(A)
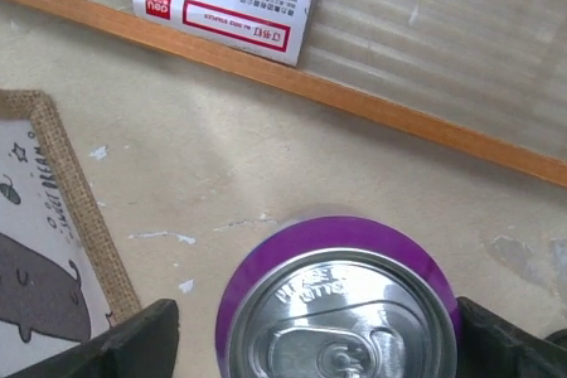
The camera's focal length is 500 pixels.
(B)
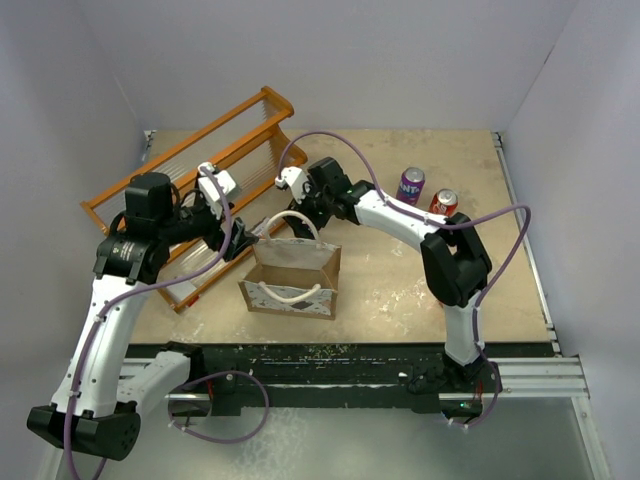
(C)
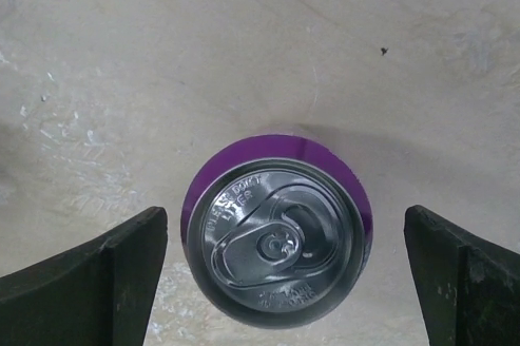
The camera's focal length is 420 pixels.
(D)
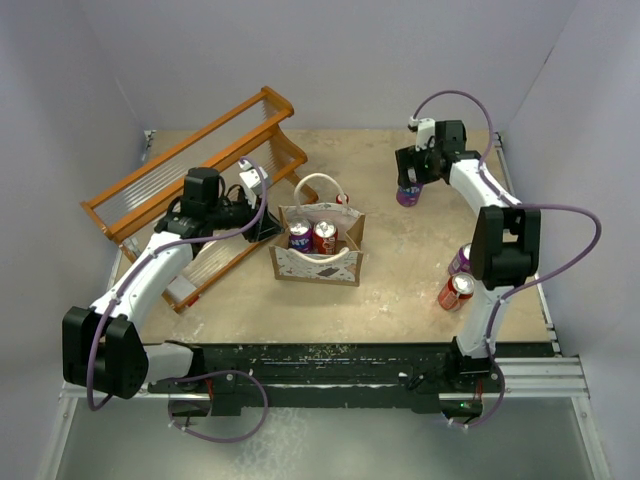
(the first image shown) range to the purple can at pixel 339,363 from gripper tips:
35 mm
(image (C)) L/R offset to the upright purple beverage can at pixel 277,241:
left: 2 mm
